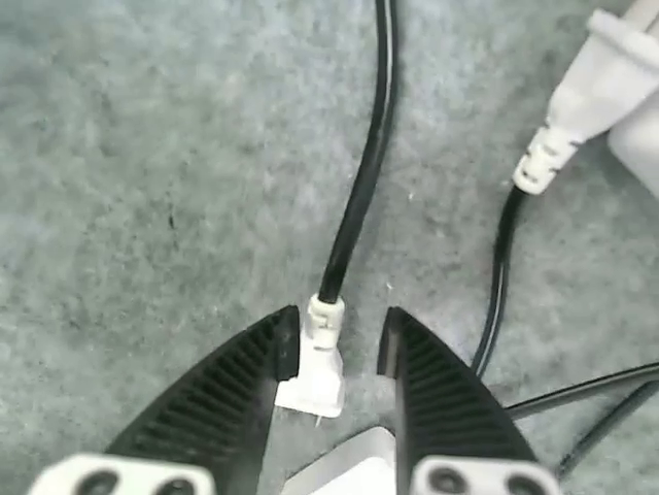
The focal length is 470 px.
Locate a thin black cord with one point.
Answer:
(359,176)

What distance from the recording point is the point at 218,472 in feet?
0.255

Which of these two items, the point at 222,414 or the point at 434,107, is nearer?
the point at 222,414

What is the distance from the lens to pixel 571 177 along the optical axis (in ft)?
0.404

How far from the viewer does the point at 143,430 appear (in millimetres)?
84

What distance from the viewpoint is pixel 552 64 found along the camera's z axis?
4.34 inches

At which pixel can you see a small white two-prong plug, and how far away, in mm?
(313,366), 145 mm

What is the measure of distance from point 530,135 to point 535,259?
0.121 ft

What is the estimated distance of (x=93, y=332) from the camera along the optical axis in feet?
0.506

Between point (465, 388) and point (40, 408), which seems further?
point (40, 408)

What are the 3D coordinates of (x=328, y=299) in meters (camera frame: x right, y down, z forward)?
(0.001, 0.016, 0.135)

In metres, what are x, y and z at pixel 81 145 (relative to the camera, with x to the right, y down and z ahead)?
(-0.065, -0.026, 0.126)

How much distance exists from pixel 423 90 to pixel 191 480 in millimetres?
96

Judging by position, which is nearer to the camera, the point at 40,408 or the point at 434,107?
the point at 434,107

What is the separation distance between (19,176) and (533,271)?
149 mm

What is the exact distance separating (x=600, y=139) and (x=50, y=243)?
0.155 metres

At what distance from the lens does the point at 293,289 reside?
144 mm

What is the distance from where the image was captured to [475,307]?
144mm

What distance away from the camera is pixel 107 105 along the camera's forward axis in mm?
121
